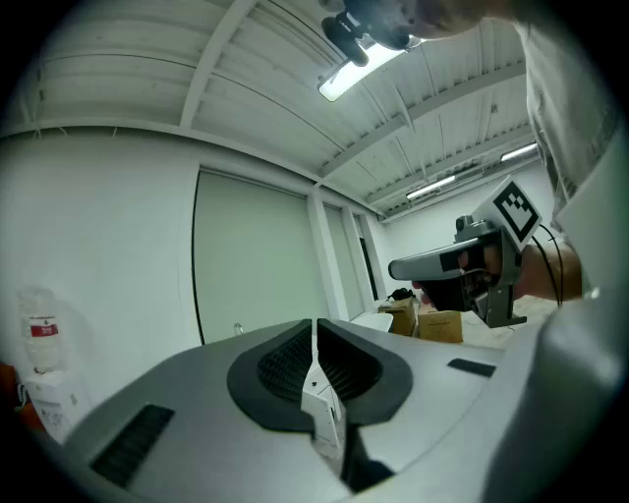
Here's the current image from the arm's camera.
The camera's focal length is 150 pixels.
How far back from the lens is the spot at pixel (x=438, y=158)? In this image, the depth of the spot at pixel (x=438, y=158) is roughly 7 feet.
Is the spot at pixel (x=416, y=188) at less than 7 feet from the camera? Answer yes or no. No.
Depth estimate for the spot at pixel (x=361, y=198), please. Relative to the camera, the spot at pixel (x=361, y=198) sits at a depth of 10 feet.
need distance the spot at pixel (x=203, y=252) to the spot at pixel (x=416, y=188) A string stretched from the spot at pixel (x=203, y=252) to the spot at pixel (x=416, y=188) would measure 14 feet.
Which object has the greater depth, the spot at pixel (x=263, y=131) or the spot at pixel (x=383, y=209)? Between the spot at pixel (x=263, y=131) and the spot at pixel (x=383, y=209), the more distant from the lens is the spot at pixel (x=383, y=209).
